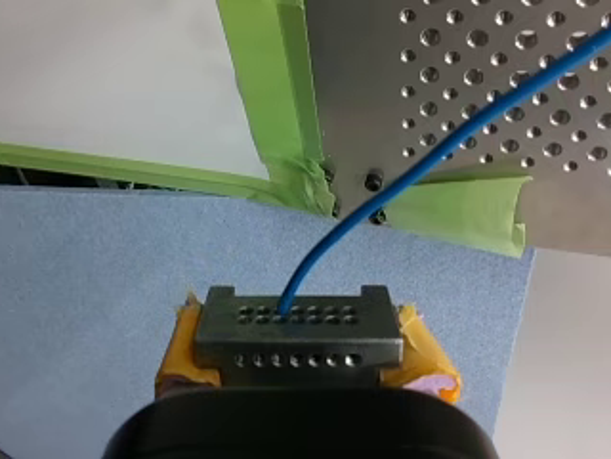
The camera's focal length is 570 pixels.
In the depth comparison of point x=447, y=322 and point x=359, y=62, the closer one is point x=359, y=62.
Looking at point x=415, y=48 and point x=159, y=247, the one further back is point x=159, y=247.
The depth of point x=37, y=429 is 69 centimeters.
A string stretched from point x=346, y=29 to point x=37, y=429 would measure 64 centimeters.
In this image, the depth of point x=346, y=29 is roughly 27 centimeters.
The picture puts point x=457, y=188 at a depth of 32 centimeters.
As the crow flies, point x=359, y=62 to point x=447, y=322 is 26 centimeters.
